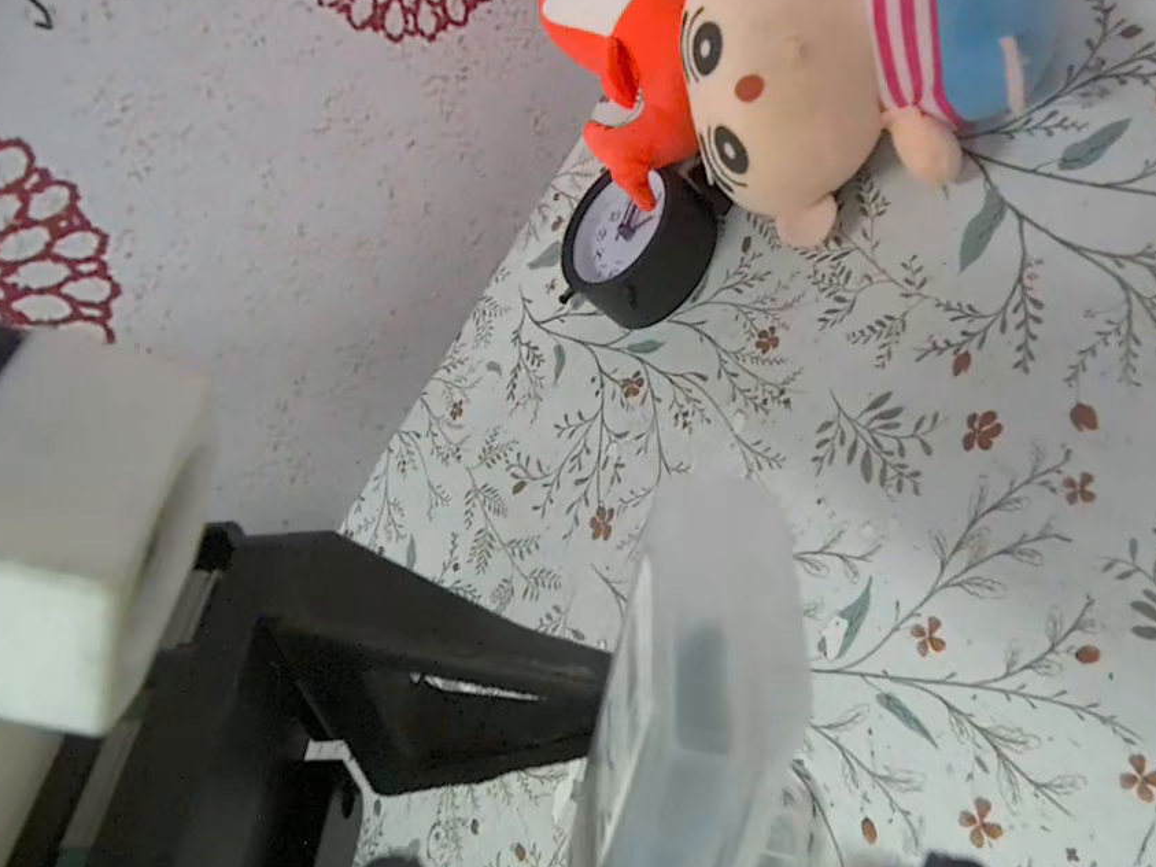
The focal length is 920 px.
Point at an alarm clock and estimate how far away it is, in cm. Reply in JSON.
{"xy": [632, 251], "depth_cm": 50.9}
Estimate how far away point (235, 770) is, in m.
0.152
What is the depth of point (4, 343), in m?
0.108
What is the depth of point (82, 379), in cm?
10.8
